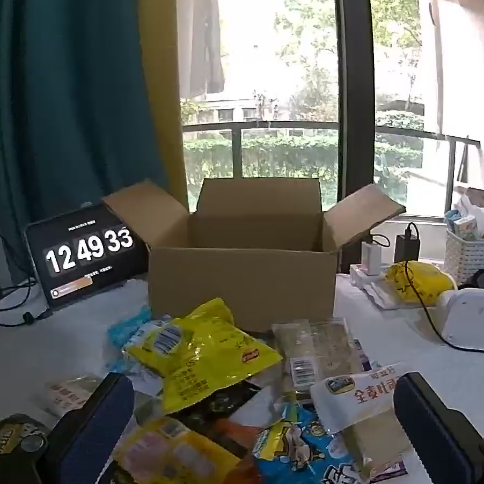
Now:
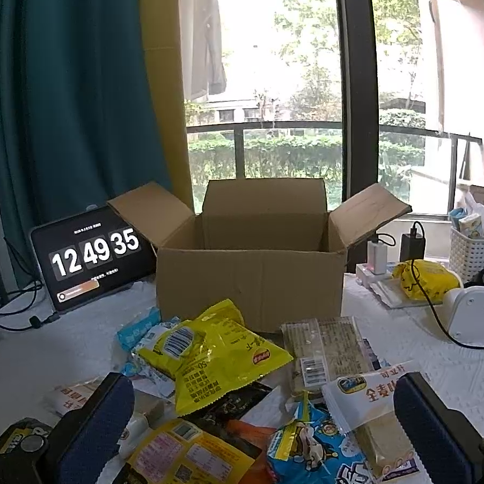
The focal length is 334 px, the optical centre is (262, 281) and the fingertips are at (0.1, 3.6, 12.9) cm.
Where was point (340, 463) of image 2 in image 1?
[327, 464]
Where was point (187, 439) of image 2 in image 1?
[173, 437]
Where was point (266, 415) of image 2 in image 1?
[255, 414]
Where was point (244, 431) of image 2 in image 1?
[231, 430]
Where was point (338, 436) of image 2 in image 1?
[326, 437]
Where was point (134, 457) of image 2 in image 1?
[121, 455]
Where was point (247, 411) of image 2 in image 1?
[235, 410]
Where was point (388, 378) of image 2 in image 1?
[378, 379]
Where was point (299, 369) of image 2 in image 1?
[289, 370]
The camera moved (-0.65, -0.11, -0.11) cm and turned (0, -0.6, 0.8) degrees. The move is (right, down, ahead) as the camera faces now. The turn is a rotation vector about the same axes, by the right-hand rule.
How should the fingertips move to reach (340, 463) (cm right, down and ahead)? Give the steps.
Same point in image 1: (327, 464)
Lens distortion: too large to triangulate
Estimated depth ≈ 23.8 cm
Right of the camera ≈ 6.4 cm
Down from the camera ≈ 14.9 cm
From the fingertips = (right, down, depth) - fingertips = (6.4, 14.9, 23.8) - (0.1, 3.6, 12.9) = (6.3, 11.3, 10.9) cm
Between the fingers? no
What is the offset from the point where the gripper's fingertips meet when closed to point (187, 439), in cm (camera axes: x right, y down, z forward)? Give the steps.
Same point in image 1: (173, 437)
Lens distortion: too large to triangulate
Estimated depth ≈ 25.5 cm
Right of the camera ≈ -6.4 cm
Down from the camera ≈ 13.4 cm
From the fingertips = (right, down, depth) - fingertips = (-6.4, 13.4, 25.5) - (0.1, 3.6, 12.9) = (-6.5, 9.8, 12.6) cm
Between the fingers? no
